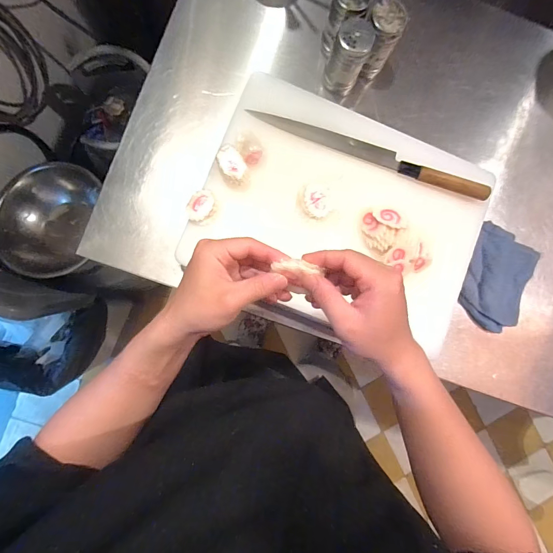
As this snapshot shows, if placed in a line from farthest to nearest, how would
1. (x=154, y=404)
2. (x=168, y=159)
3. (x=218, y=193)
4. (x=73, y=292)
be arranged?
(x=73, y=292) > (x=168, y=159) > (x=218, y=193) > (x=154, y=404)

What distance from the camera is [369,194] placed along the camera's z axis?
0.454m

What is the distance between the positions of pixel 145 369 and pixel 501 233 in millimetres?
542

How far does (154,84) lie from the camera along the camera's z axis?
1.622 feet

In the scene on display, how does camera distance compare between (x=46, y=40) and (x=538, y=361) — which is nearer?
(x=538, y=361)

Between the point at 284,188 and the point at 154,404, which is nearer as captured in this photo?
the point at 154,404

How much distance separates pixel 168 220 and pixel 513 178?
56.6cm

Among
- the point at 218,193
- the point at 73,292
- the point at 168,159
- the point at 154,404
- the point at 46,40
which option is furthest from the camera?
the point at 46,40

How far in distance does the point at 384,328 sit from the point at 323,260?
7.9 centimetres

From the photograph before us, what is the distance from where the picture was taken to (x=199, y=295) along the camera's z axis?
281 millimetres

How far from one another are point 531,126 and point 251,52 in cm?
47.8

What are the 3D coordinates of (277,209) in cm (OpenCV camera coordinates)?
(0.1, -9.3, 45.2)

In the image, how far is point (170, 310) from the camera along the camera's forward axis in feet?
0.965

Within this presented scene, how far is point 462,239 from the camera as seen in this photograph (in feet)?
1.543

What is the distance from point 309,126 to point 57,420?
46.2 centimetres

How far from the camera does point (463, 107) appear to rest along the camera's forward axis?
54.3 cm

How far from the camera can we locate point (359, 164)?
458mm

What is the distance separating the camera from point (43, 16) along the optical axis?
2.594 ft

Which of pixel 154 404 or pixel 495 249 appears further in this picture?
pixel 495 249

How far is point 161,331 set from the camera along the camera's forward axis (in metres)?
0.295

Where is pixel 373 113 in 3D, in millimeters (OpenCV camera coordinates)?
(156, -262, 522)

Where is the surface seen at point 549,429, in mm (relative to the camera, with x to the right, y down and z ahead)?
(1064, 597, 1266)

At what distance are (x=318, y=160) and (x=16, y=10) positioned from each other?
81.5 cm
